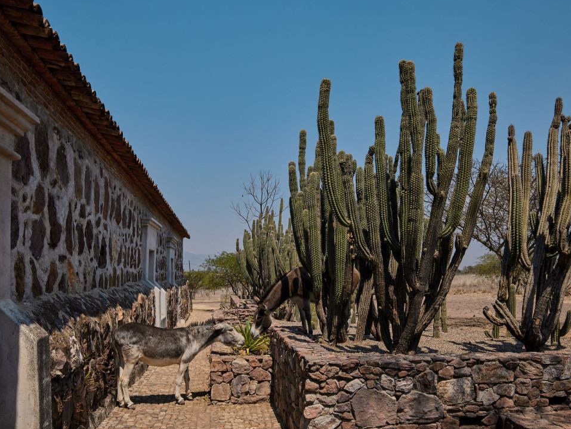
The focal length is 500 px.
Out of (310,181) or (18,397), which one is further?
(310,181)

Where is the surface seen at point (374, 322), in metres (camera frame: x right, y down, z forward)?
(1.46, 1.76, 8.24)

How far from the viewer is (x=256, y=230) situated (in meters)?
19.6

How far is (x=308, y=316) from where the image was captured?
8.25 meters

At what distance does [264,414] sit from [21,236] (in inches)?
163

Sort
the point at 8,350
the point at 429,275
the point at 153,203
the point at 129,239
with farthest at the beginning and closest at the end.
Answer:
the point at 153,203, the point at 129,239, the point at 429,275, the point at 8,350

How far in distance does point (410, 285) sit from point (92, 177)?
4445 mm

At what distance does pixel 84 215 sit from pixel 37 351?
292cm

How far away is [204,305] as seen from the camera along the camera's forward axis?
31.0 meters

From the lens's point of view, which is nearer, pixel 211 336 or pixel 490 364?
pixel 490 364

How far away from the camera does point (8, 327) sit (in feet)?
12.2

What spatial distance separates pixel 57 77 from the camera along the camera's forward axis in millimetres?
4795

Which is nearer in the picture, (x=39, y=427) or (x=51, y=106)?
(x=39, y=427)

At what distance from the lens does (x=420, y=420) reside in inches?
207

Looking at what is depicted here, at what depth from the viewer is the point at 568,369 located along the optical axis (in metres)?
5.86

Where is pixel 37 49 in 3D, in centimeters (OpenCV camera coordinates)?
(-211, -140, 426)

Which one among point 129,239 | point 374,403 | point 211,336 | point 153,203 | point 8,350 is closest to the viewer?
point 8,350

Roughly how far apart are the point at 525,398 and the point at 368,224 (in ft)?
8.76

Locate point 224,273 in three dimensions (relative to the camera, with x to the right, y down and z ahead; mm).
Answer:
(-3591, 3504, 29558)

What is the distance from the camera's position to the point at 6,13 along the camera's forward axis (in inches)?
143

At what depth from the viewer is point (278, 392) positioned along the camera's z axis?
22.8ft

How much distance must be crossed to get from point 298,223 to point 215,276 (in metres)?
22.7

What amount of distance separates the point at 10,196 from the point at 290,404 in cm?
387
